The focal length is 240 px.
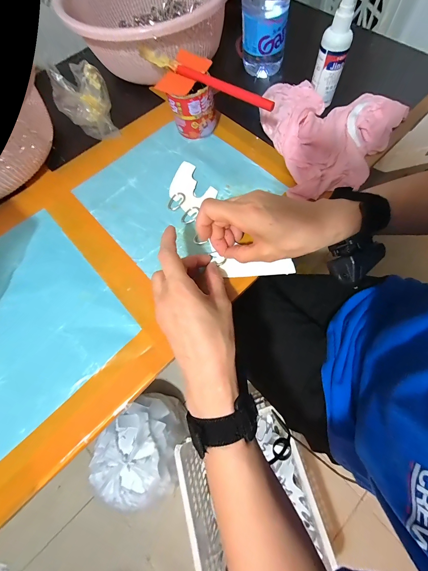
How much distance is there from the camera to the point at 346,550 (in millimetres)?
737

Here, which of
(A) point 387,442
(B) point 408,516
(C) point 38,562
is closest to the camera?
(B) point 408,516

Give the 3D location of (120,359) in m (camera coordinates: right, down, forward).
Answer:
(-0.100, 0.077, 0.283)

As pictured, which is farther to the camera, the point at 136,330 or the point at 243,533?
the point at 136,330

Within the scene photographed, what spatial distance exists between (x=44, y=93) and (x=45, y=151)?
0.297 ft

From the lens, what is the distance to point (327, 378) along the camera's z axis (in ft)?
1.210

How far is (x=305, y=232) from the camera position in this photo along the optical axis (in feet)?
0.691

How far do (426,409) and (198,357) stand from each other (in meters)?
0.198

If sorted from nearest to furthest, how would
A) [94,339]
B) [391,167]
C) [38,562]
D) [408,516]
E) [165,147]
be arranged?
[408,516] → [94,339] → [165,147] → [391,167] → [38,562]

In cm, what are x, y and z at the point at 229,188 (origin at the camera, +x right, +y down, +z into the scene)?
(2.4, -14.2, 32.2)

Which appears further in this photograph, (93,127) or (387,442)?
(93,127)

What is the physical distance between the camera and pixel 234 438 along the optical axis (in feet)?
0.679

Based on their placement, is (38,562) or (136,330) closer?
(136,330)

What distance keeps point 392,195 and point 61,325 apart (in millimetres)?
414

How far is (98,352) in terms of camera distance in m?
0.289

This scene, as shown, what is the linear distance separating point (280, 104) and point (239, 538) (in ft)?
1.579

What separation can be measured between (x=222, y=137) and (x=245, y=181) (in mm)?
99

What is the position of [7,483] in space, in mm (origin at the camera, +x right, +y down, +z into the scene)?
(-189, 179, 263)

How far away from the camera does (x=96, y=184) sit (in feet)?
1.167

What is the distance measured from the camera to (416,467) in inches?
7.71

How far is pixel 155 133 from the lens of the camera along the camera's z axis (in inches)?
14.29

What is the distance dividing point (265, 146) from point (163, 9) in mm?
396

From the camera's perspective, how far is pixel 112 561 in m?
0.891
